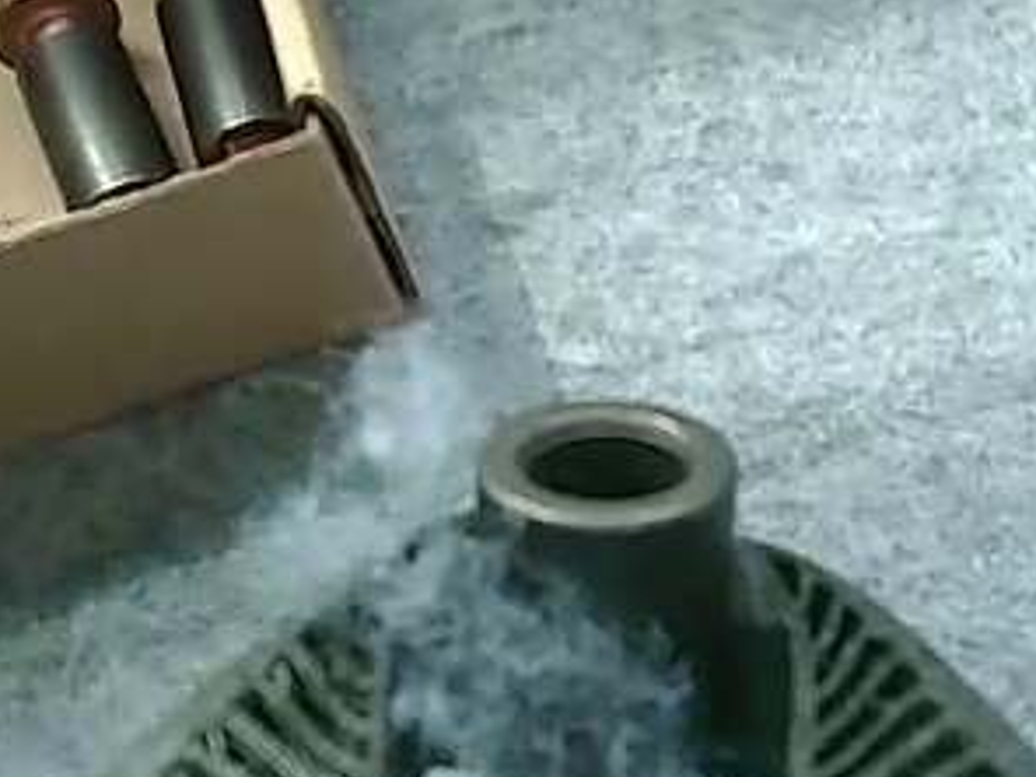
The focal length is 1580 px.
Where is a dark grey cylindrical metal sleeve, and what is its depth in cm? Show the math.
Position in the image: (99, 131)
Opposite edges: (37, 131), (137, 88)
Size in the image = √((137 − 37)² + (131 − 88)²) = 109 px
True size ≈ 1.6 cm
Distance from the camera = focal length × true size ÷ size in the image = 1580 × 1.6 ÷ 109 = 23.2 cm
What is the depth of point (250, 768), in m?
0.10
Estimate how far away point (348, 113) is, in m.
0.21
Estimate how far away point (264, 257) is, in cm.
21.3
